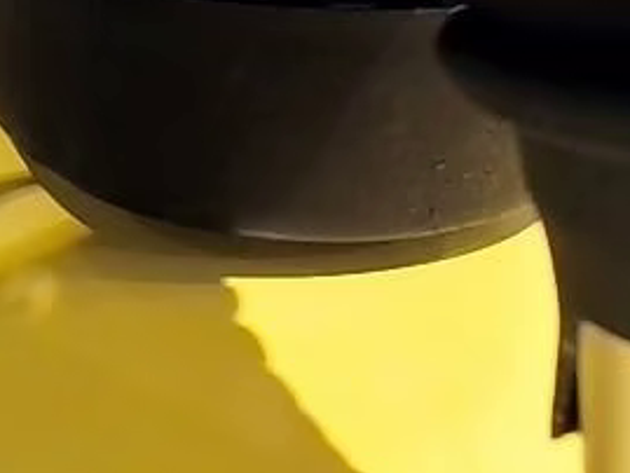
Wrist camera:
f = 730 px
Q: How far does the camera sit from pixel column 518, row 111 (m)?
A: About 0.063 m from the camera.
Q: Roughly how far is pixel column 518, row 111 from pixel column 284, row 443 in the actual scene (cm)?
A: They're about 7.9 cm apart.
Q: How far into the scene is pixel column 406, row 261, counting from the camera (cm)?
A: Roughly 15.0 cm.
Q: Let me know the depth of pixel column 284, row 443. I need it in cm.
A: Depth: 12.4 cm.
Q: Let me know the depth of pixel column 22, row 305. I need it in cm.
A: Around 13.4 cm.
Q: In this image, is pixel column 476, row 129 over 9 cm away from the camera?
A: yes
